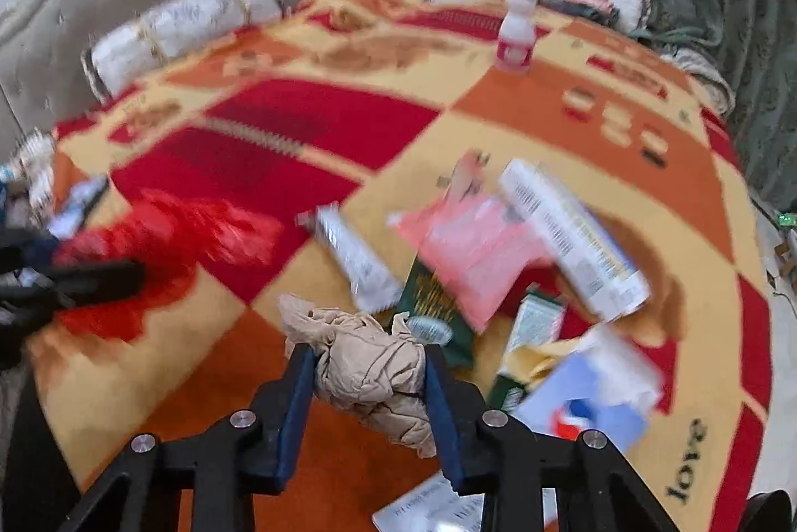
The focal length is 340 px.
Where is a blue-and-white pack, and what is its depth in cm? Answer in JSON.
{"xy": [596, 400], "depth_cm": 9.7}
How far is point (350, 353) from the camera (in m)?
0.100
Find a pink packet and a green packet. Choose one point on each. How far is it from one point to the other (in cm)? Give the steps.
Pink packet: pixel (467, 252), depth ≈ 16.6 cm
Green packet: pixel (430, 311), depth ≈ 17.3 cm
Gap in the image plane ≈ 3.5 cm
Depth gap = 17.3 − 16.6 = 0.7 cm
Straight-line distance = √(gap in the image plane² + depth gap²) = √(3.5² + 0.7²) = 3.6 cm
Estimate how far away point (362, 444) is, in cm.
14.8
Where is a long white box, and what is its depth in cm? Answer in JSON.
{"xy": [574, 239], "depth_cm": 17.6}
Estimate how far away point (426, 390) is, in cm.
9.7
